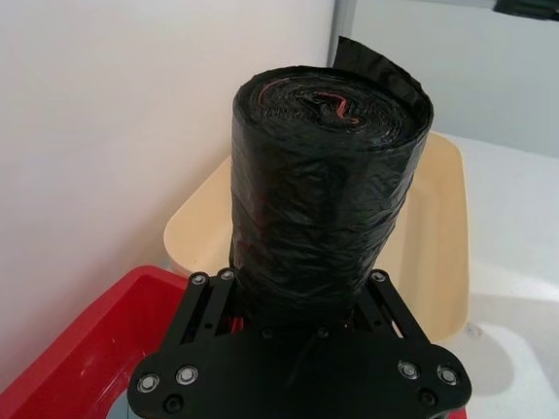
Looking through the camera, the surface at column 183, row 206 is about 33.9 cm away.
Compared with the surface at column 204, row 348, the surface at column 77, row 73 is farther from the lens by 12.5 cm.
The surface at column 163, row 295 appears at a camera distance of 28.9 cm.
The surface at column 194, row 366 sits 10.4 cm from the camera.
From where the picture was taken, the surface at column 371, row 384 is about 9.7 cm away.
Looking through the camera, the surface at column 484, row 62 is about 67.3 cm away.
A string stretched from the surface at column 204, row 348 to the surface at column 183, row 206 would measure 24.2 cm.
